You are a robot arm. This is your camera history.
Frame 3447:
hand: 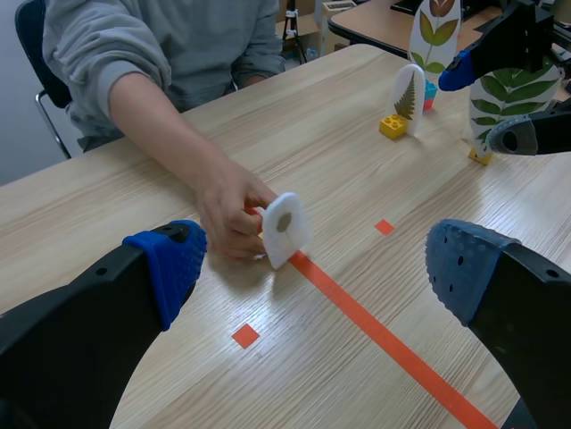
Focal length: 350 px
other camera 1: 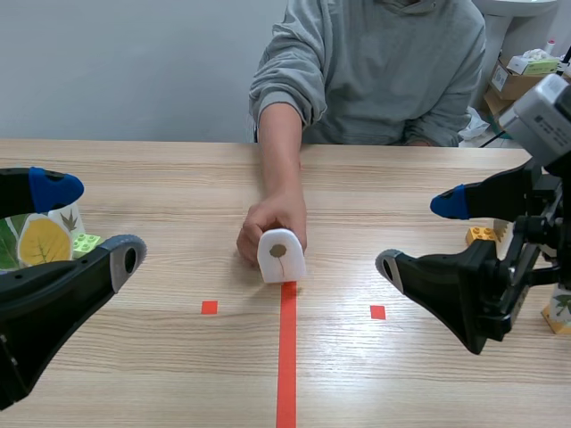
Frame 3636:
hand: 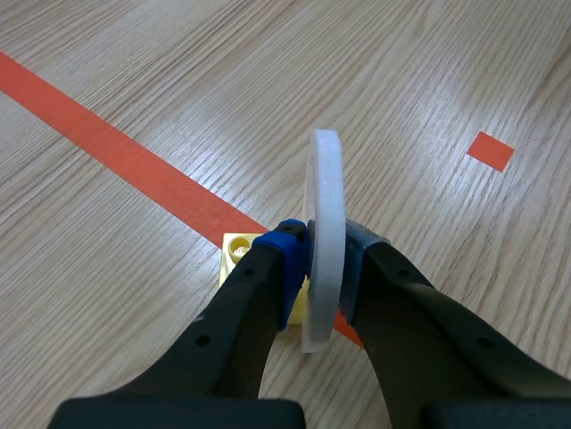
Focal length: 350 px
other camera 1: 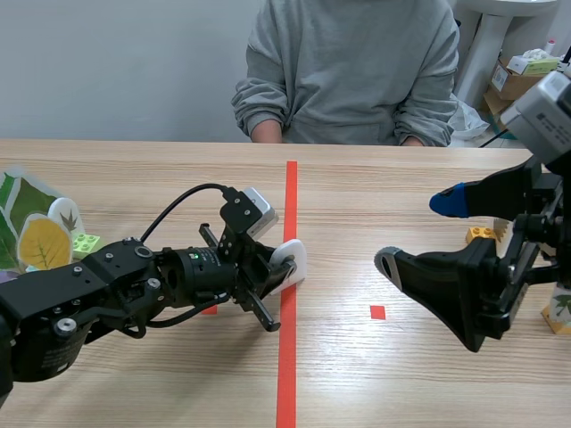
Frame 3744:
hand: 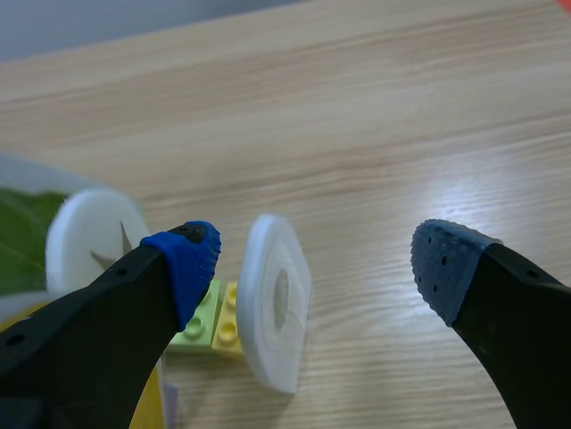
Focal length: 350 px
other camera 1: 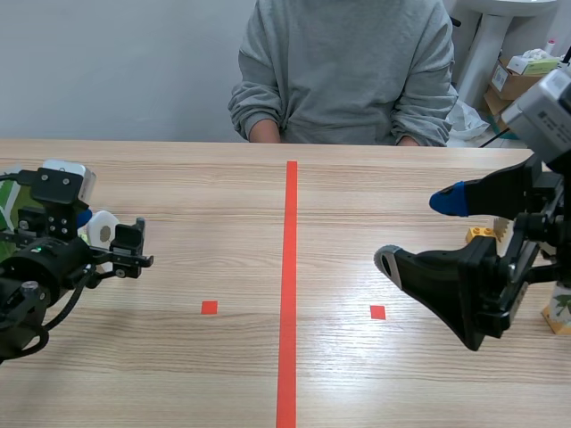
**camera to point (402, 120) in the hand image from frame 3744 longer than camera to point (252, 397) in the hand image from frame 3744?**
Yes.

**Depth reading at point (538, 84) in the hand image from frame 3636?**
About 20.8 cm.

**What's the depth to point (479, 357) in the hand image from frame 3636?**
About 6.1 cm.

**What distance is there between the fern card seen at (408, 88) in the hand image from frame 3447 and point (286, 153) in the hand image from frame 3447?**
About 21.0 cm.

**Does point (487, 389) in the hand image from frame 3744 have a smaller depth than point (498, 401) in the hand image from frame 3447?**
Yes.

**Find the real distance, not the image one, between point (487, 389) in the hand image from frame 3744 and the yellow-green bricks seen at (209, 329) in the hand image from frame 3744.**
About 12.3 cm.

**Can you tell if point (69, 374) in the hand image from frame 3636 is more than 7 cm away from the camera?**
Yes.

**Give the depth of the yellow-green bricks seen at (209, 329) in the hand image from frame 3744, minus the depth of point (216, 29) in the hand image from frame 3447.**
-45.3 cm.

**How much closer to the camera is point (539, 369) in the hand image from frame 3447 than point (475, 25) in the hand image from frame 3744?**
20.1 cm.

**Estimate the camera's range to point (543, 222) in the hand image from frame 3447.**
About 45.4 cm.

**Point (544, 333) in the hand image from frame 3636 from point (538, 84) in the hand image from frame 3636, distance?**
About 15.0 cm.

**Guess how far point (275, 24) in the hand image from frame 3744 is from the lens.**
About 32.8 cm.

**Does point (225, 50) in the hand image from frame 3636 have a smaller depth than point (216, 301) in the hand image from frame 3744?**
No.

